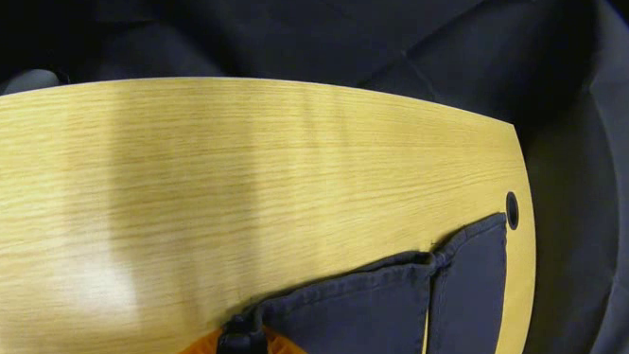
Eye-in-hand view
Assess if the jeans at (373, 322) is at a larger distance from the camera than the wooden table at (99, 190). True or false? true
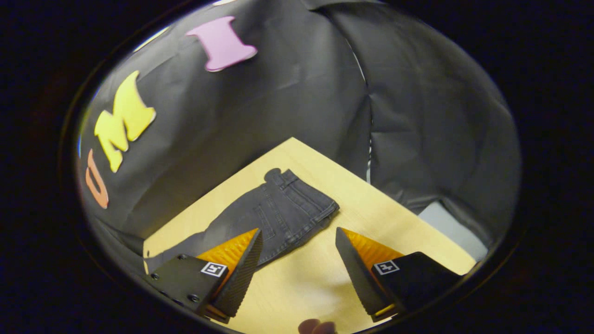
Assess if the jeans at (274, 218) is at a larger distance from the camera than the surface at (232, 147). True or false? false
